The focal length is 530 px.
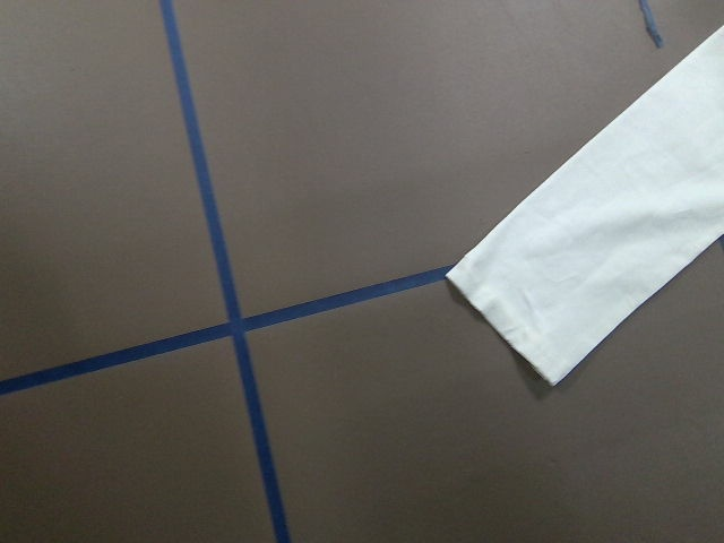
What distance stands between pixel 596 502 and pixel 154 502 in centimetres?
31.8

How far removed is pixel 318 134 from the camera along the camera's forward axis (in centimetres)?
41.2

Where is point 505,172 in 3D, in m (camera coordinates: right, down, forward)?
(0.114, -0.082, 0.420)

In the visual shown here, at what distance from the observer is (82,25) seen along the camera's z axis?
41.0 centimetres

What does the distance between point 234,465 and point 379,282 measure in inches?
6.59

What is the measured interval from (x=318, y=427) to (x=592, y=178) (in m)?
0.290

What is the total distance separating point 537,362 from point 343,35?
0.301 m

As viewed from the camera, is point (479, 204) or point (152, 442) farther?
point (479, 204)

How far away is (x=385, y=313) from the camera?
0.396 m

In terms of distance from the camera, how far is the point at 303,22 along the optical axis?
42.5 cm

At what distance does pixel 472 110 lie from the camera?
42.6 centimetres

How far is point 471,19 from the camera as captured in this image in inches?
17.24

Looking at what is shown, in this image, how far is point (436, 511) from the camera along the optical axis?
0.378 meters

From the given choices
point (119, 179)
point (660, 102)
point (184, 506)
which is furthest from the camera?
point (660, 102)

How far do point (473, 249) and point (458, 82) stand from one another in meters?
0.139

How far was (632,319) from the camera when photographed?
411mm

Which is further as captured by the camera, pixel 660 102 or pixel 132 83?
pixel 660 102

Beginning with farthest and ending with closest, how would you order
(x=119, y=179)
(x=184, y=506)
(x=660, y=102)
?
(x=660, y=102) > (x=119, y=179) > (x=184, y=506)

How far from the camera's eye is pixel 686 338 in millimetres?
412

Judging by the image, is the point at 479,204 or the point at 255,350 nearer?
the point at 255,350

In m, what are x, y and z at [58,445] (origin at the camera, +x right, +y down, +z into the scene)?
(-0.212, 0.119, 0.364)

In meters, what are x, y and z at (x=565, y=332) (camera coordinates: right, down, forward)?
(0.155, 0.044, 0.404)

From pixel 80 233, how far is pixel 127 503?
0.640 ft
